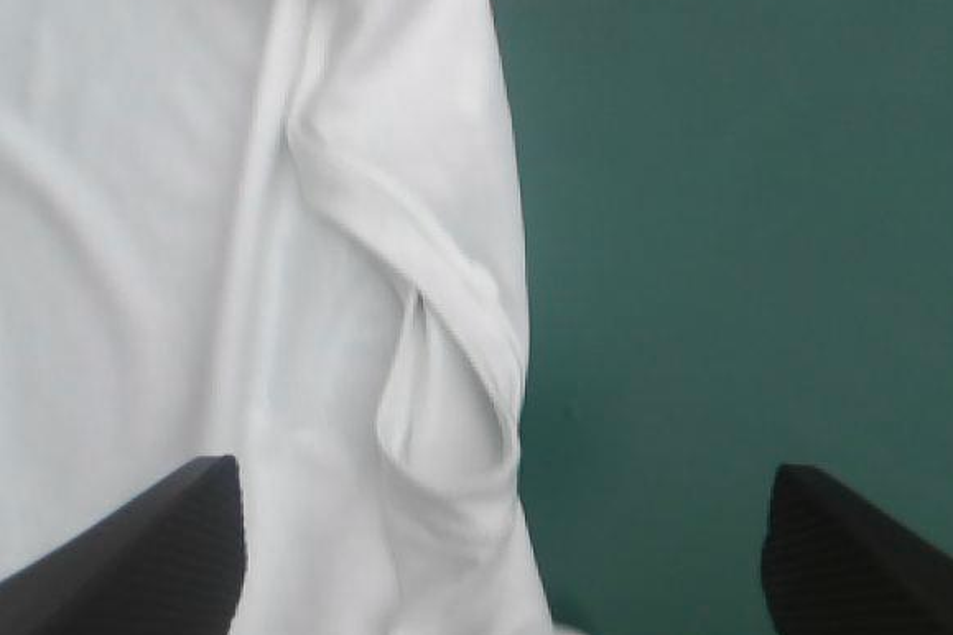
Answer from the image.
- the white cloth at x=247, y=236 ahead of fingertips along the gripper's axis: 20.2 centimeters
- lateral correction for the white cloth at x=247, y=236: left
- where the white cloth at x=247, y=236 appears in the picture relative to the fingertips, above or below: above
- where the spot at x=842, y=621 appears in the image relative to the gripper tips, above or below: below
